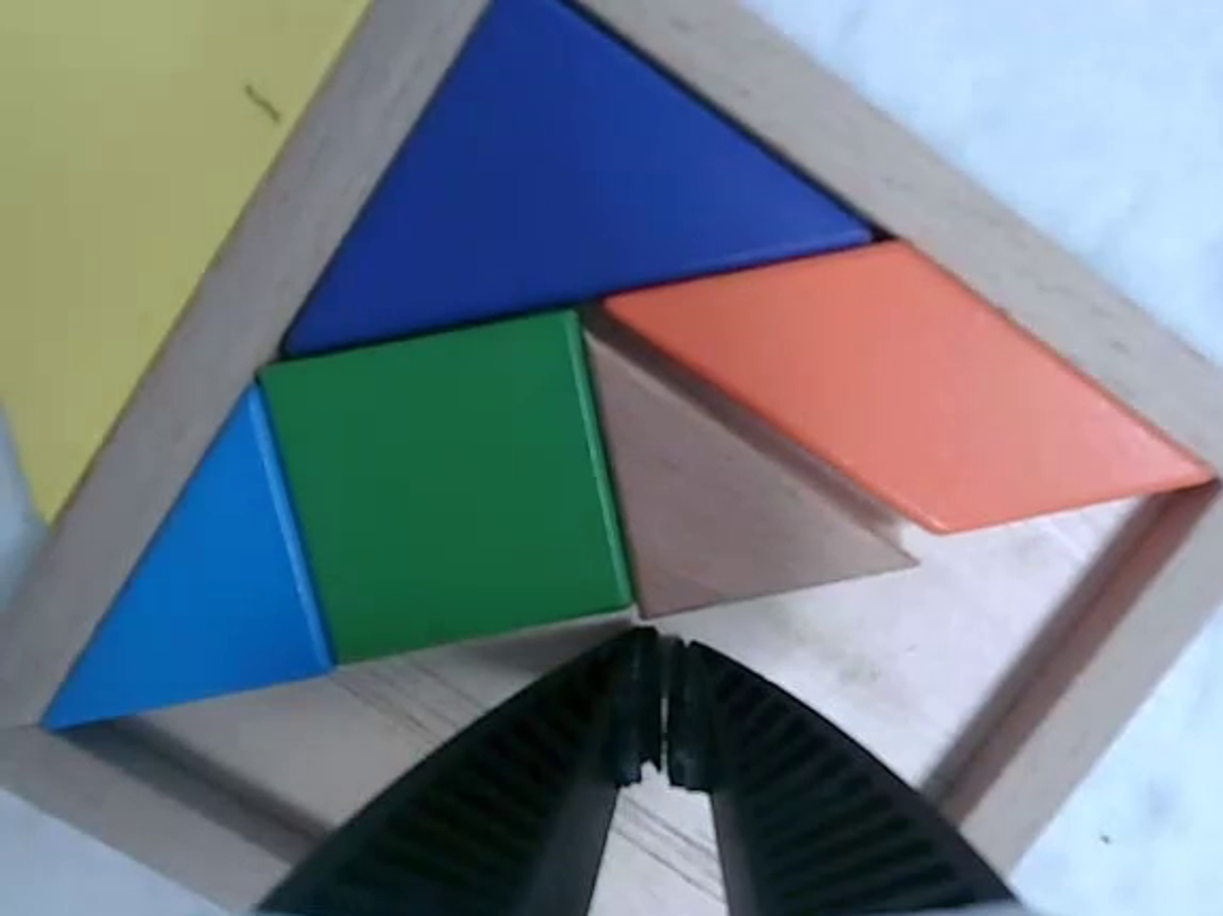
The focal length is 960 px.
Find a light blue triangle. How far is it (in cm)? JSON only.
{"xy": [203, 586], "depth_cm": 11.1}
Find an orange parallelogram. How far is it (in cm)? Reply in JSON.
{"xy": [895, 384], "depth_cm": 11.3}
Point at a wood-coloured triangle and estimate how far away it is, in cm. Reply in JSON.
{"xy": [704, 514], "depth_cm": 11.3}
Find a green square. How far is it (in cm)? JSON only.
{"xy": [437, 480], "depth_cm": 11.1}
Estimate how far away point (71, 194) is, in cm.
10.5
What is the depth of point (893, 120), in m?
0.109
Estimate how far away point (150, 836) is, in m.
0.117
